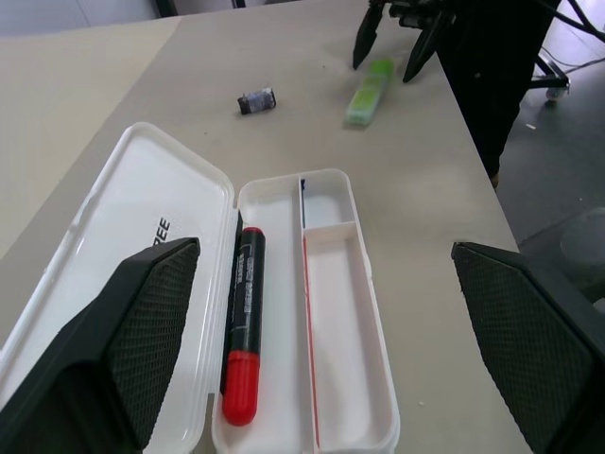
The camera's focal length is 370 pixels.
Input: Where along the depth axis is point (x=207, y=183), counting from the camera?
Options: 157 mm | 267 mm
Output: 267 mm
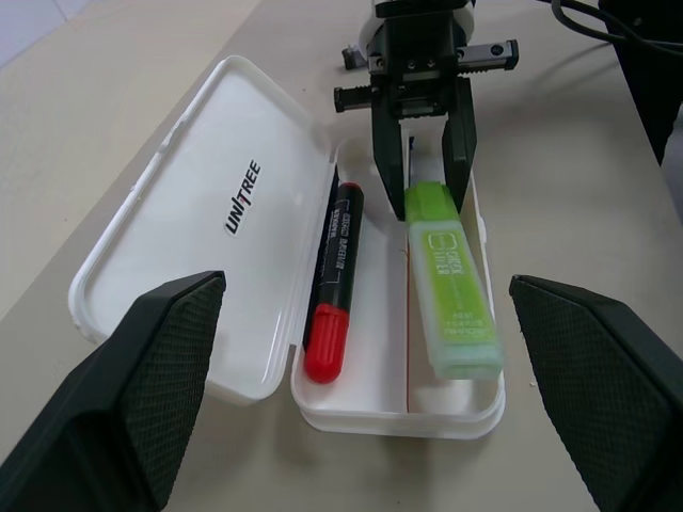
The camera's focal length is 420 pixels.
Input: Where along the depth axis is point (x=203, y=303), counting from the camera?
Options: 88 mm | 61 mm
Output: 88 mm
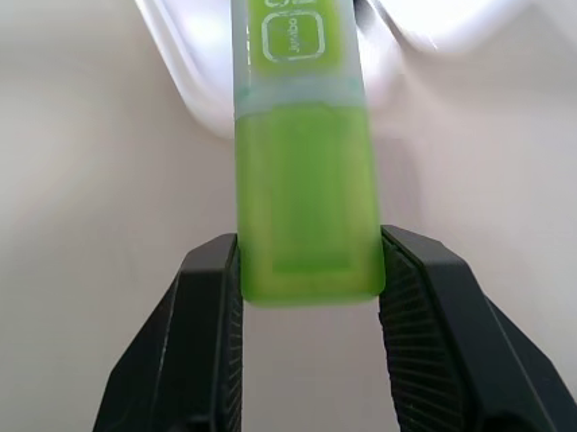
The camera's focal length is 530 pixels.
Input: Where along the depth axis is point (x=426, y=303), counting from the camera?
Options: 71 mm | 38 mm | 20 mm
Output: 71 mm
